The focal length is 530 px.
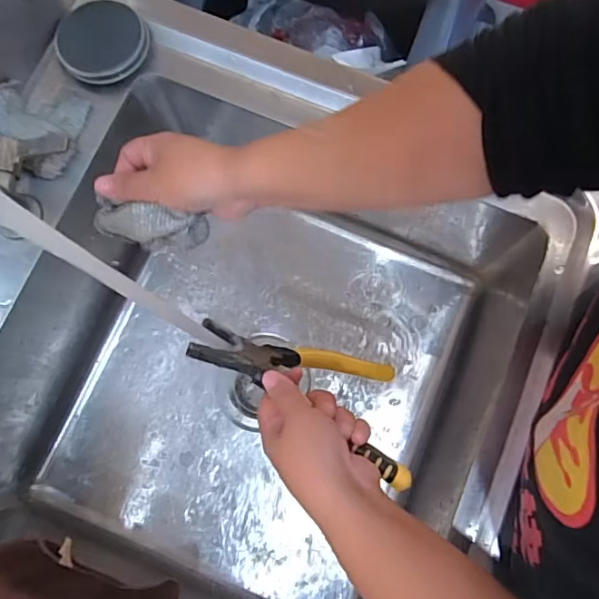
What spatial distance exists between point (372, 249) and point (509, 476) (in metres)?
0.330

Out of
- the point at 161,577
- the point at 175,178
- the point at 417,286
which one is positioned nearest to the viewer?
the point at 175,178

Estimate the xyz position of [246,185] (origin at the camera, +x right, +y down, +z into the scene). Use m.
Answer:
(-0.036, -0.080, 0.380)

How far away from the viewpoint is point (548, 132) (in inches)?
11.01

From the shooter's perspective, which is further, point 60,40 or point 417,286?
point 417,286

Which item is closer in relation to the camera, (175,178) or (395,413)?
(175,178)

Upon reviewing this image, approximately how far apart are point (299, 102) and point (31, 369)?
0.375 metres

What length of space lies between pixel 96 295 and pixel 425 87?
44.2 cm

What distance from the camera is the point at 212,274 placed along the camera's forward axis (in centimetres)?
67.0

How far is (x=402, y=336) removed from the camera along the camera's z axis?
2.144 feet

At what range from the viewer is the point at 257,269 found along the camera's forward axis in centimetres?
67.6

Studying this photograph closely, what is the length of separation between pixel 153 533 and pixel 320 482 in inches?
14.39

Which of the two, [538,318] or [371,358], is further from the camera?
[371,358]

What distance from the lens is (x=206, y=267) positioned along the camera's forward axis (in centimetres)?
67.0

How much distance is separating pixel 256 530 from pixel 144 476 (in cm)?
14.4

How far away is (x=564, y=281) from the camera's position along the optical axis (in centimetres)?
45.2

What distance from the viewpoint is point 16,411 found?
1.795 ft

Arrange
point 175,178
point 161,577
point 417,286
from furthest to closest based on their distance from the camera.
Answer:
point 417,286, point 161,577, point 175,178

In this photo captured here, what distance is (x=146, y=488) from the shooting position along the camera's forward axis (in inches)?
24.60

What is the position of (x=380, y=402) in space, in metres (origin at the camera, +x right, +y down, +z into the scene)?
(0.101, 0.126, 0.642)

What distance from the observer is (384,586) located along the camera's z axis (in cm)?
29.2

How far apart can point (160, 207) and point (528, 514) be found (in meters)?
0.330

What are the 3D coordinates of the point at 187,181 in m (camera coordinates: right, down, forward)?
(-0.079, -0.084, 0.386)
